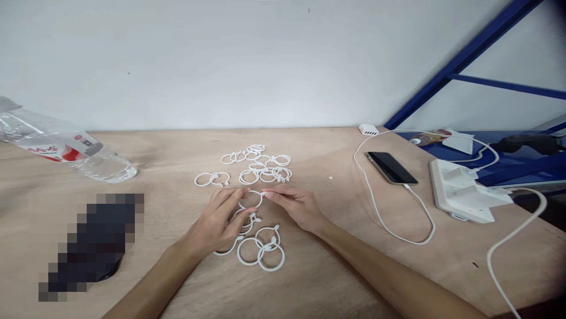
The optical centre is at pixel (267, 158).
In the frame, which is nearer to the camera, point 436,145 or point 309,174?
point 309,174

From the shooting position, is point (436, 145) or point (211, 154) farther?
point (436, 145)

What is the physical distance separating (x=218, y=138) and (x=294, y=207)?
37.8 centimetres

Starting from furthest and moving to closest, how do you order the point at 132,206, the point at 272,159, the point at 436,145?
the point at 436,145, the point at 272,159, the point at 132,206

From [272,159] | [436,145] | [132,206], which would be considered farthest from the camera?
[436,145]

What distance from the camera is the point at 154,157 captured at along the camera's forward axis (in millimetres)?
387

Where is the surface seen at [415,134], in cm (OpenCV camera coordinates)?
(65.4, -14.0, 60.5)

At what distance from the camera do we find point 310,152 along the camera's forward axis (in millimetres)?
444

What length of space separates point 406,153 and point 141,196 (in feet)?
2.488

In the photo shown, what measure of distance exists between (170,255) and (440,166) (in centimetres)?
67.4

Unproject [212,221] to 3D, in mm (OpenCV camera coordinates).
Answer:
(-78, 118, 192)

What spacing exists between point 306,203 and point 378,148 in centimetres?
42.9

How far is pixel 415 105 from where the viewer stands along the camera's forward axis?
52.3 cm

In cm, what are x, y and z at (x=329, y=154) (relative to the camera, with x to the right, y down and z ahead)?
(19.8, -1.6, 44.0)

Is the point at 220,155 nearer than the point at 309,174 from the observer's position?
No

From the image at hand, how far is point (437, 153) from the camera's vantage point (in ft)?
2.053

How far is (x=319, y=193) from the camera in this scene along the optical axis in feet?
1.057

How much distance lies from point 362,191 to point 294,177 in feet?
0.555

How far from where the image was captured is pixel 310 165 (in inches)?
15.46

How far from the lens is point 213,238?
0.635 ft

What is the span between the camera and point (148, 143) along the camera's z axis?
1.414 feet

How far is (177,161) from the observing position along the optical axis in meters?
0.382

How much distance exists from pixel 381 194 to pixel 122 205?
22.10 inches
